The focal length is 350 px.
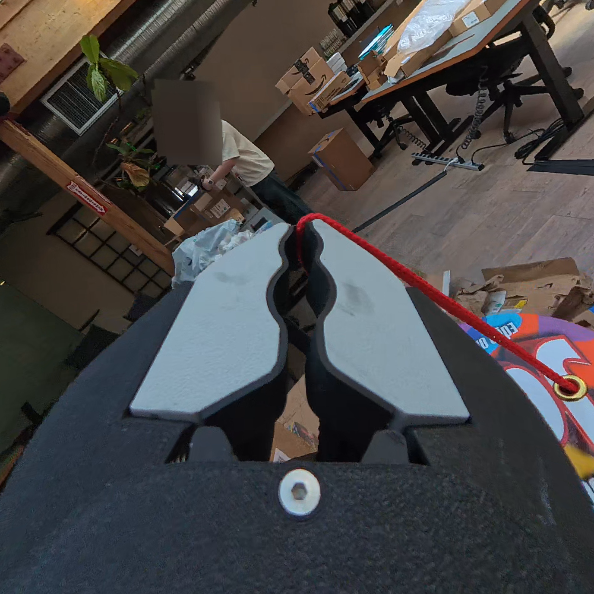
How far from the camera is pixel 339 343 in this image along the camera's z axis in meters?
0.080

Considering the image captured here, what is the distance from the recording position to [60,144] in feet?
12.898

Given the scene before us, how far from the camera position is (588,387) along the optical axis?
0.462 ft

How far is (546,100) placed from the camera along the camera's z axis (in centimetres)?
214.4

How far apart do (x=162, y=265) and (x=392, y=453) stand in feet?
14.607

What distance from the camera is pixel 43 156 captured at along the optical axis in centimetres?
344.7

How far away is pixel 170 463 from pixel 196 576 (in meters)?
0.018

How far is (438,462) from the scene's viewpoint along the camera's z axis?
0.201 ft

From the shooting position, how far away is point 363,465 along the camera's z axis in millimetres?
57

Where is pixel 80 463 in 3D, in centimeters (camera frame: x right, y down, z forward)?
(-3.5, 2.6, 6.0)

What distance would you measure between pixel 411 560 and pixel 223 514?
0.025 meters

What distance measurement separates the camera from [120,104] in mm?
3870

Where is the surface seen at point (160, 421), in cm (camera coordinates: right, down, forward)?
(-2.4, 2.1, 6.6)

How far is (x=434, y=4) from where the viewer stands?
181.8 cm

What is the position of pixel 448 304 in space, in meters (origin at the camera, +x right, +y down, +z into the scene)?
(0.057, 0.001, 0.131)

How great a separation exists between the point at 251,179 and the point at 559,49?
263.7 cm
